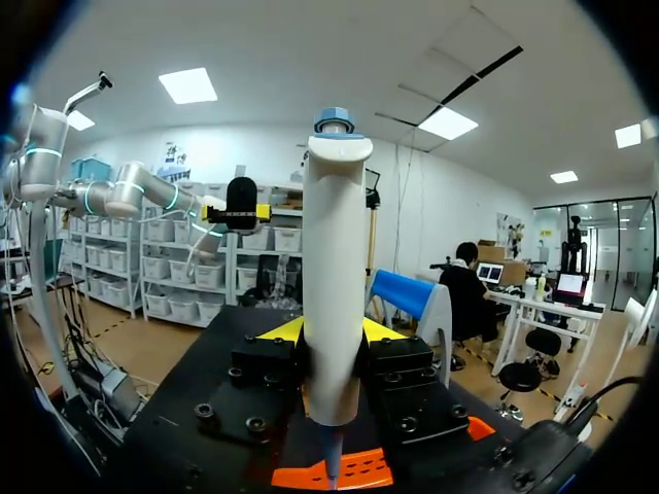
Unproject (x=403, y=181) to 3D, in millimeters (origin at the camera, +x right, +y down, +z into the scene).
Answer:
(1003, -852, 2964)

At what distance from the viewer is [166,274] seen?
1.875 meters

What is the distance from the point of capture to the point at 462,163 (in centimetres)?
322.8

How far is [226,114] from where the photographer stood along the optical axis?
2.207m

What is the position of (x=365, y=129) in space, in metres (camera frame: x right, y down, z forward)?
(0.420, -1.503, 2.647)

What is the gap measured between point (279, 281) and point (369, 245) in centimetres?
107.4

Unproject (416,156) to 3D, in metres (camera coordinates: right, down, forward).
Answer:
(1.286, -1.300, 3.040)

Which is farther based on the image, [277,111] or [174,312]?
[277,111]

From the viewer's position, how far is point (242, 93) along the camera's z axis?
1814 mm

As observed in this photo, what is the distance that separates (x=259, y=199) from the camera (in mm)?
2044

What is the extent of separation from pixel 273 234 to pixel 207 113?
188.4cm

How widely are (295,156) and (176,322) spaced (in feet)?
8.310

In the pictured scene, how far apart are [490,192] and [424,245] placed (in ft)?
6.843

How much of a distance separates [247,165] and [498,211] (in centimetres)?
458.4

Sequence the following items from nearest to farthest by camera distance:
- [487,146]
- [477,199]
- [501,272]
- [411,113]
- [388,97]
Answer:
1. [501,272]
2. [388,97]
3. [411,113]
4. [487,146]
5. [477,199]

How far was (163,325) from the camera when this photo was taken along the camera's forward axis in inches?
68.18

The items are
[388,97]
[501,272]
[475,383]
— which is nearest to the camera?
[475,383]

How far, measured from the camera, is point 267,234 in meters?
2.077

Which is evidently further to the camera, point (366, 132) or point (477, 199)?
point (477, 199)

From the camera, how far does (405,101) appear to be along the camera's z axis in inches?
74.42

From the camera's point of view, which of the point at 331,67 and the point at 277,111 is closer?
the point at 331,67

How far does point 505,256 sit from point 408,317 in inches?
106.63

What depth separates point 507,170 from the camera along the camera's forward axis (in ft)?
9.792
